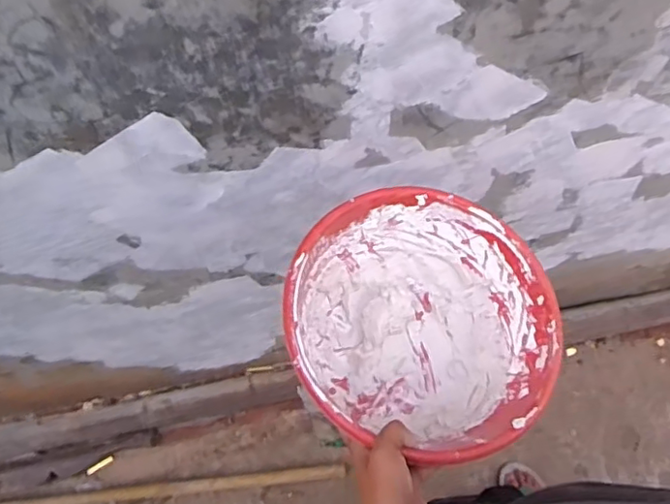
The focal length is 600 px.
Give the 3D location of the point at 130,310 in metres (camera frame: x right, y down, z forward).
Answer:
(-0.327, 0.094, 0.959)

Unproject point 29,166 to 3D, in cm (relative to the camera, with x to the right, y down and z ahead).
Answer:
(-29.1, -8.2, 57.2)

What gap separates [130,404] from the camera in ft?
4.59

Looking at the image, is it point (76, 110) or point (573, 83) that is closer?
point (76, 110)

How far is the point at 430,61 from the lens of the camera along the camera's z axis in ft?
1.80

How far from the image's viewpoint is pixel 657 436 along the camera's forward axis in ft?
4.78

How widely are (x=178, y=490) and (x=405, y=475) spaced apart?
107.0cm

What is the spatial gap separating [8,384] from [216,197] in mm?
765

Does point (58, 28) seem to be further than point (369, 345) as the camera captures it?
No

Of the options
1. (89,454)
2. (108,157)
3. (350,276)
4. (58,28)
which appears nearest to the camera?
(58,28)

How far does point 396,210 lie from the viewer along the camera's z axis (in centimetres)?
62.1

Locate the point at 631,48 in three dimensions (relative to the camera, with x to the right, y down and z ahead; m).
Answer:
(0.294, -0.201, 0.595)

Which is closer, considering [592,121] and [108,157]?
[108,157]

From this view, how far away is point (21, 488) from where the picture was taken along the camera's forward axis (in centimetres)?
139.7

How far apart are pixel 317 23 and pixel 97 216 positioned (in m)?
0.36

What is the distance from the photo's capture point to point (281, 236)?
824 mm

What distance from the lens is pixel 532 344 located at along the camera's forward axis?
0.60 metres

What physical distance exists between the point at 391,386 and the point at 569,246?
0.63 metres

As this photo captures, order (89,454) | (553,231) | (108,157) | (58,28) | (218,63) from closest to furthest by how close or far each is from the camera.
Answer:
(58,28)
(218,63)
(108,157)
(553,231)
(89,454)

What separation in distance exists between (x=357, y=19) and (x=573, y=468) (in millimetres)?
1295

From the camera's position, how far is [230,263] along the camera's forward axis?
2.809 feet

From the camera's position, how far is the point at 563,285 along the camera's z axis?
4.518 ft

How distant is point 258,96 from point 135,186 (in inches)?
7.39
